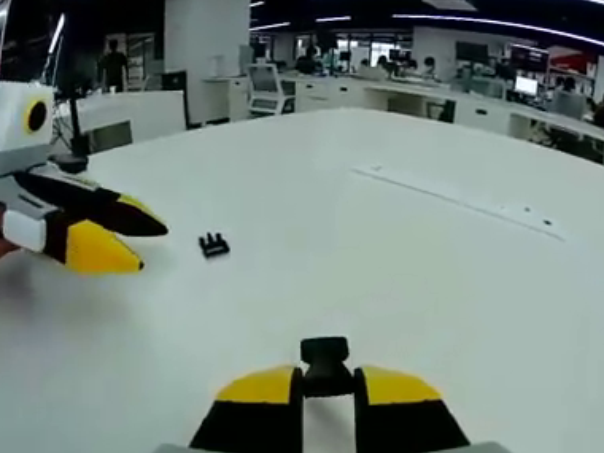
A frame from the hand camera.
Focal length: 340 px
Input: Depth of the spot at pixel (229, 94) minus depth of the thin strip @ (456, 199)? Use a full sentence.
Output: Relative to the thin strip @ (456, 199), the spot at pixel (229, 94) is further back by 12 ft.
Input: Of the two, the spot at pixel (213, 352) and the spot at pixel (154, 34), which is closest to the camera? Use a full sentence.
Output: In this photo, of the spot at pixel (213, 352) and the spot at pixel (154, 34), the one closer to the camera is the spot at pixel (213, 352).
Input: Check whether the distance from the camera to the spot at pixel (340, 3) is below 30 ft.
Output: Yes.
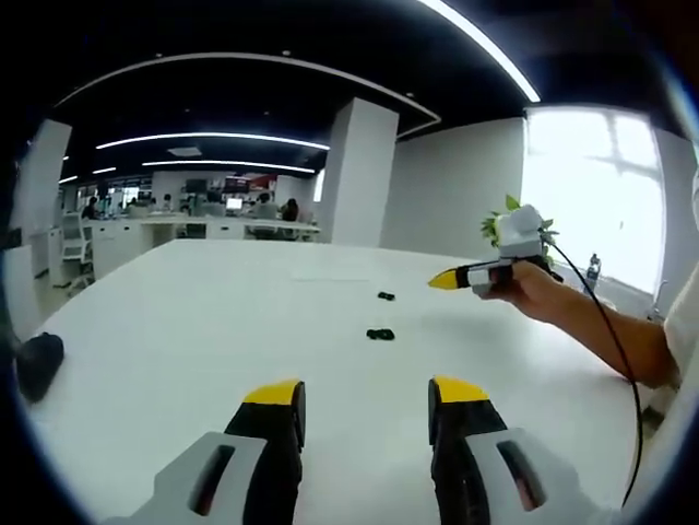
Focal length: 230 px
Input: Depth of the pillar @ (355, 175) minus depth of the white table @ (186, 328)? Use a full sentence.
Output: Relative to the white table @ (186, 328), the pillar @ (355, 175) is further back by 9 ft.
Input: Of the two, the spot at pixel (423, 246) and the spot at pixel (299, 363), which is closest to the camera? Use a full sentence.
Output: In this photo, of the spot at pixel (423, 246) and the spot at pixel (299, 363), the one closer to the camera is the spot at pixel (299, 363).
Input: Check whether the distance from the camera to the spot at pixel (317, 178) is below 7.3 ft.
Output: No.
